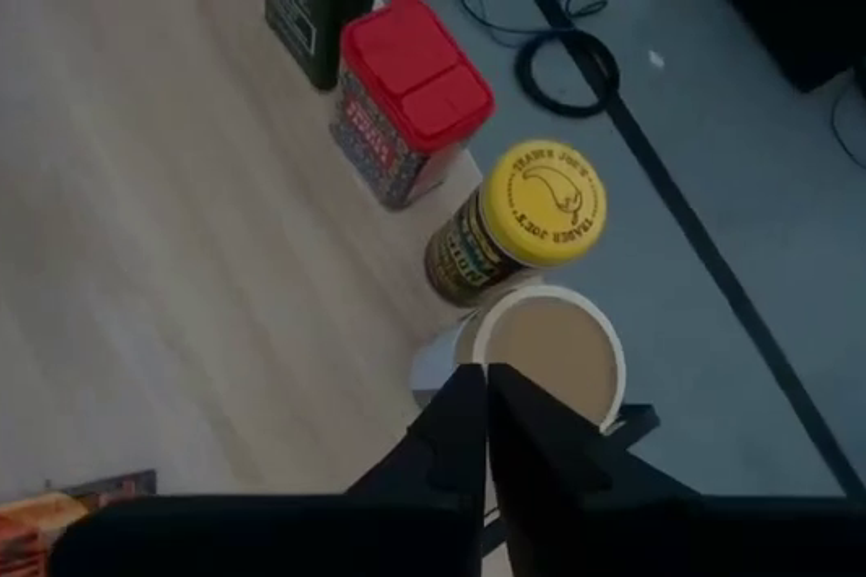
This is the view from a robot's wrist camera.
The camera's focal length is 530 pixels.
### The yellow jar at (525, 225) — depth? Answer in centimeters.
About 19.4 cm.

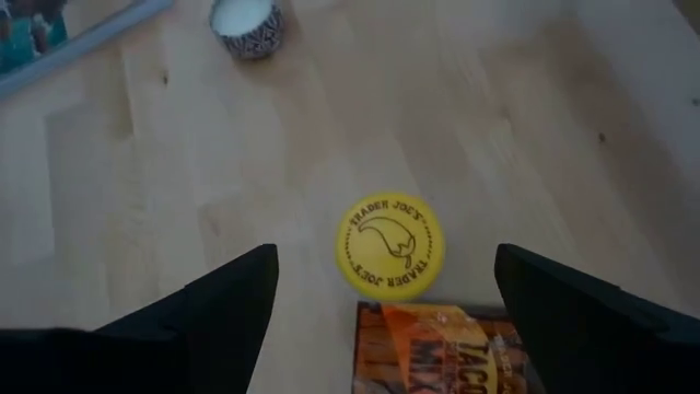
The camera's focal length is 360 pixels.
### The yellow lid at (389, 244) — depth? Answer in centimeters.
About 15.2 cm.

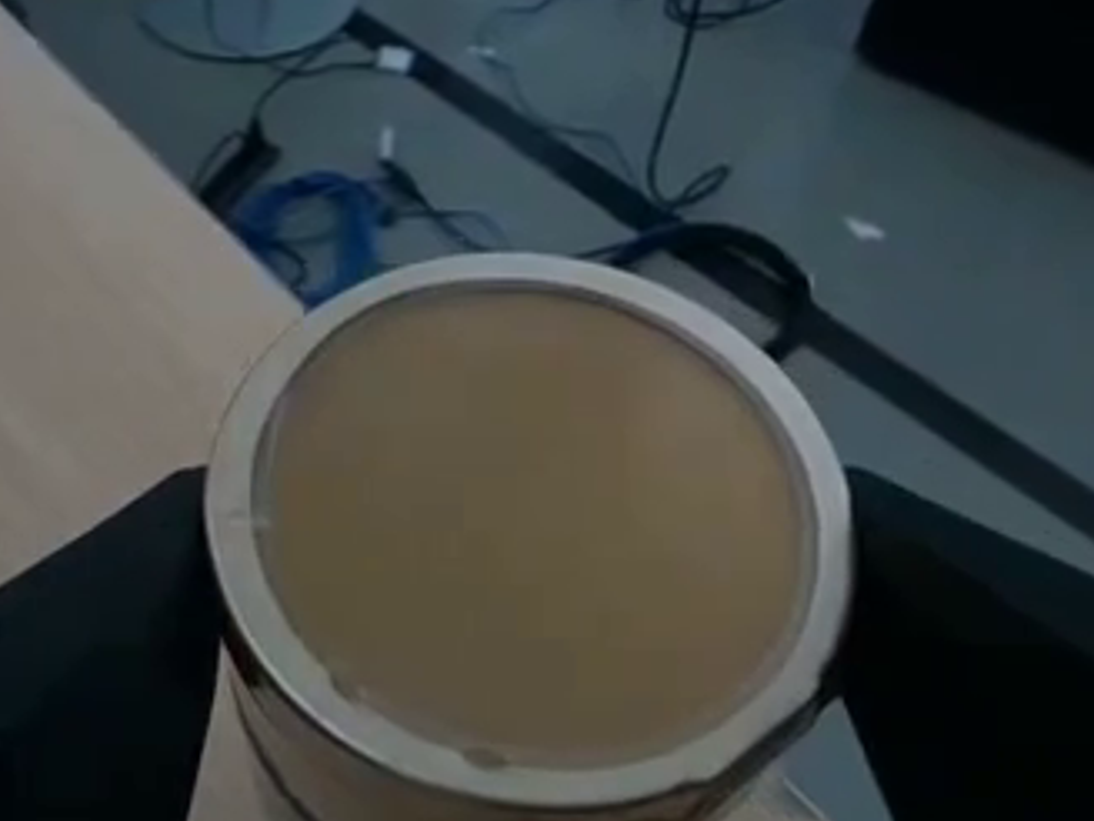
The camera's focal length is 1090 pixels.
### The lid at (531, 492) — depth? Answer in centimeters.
About 10.0 cm.

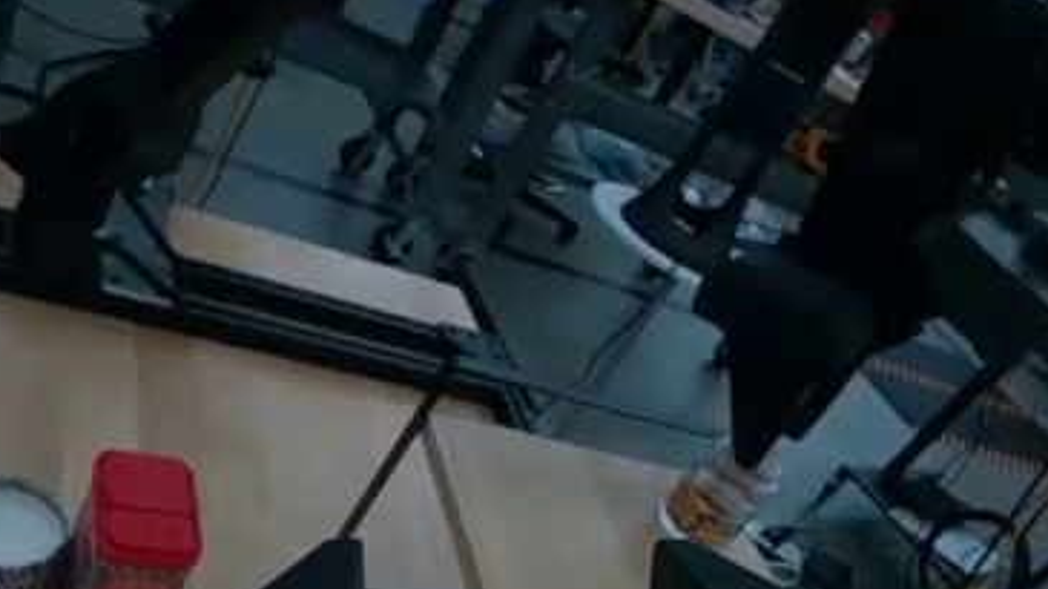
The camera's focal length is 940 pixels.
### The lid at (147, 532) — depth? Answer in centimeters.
About 41.3 cm.

